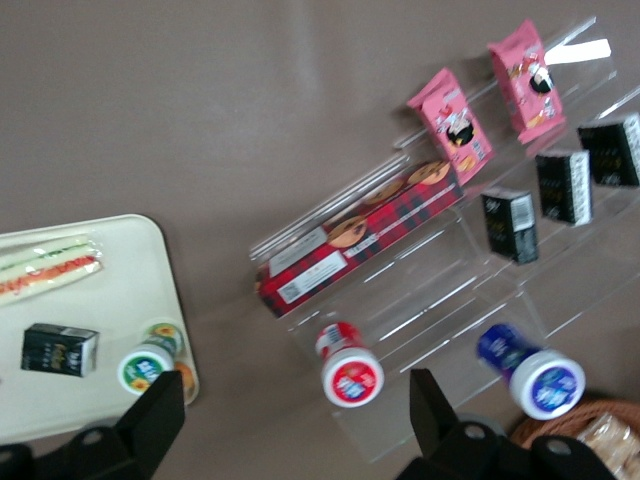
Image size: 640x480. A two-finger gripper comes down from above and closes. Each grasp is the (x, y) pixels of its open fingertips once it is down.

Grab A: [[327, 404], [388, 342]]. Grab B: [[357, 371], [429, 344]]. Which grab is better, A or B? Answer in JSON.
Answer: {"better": "A", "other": "finger_hits_object"}

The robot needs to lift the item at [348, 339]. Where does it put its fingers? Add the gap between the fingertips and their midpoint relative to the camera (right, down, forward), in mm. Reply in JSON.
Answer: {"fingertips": [[311, 381], [385, 352]], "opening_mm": 79, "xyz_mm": [24, 127, 387]}

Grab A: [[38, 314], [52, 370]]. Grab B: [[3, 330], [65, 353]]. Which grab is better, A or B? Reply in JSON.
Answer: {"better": "A", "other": "finger_hits_object"}

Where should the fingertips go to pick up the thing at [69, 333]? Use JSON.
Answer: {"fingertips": [[65, 377], [80, 314]]}

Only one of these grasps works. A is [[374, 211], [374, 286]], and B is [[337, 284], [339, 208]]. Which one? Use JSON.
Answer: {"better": "B", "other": "finger_hits_object"}

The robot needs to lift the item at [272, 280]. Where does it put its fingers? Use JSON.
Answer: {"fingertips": [[333, 207], [379, 261]]}

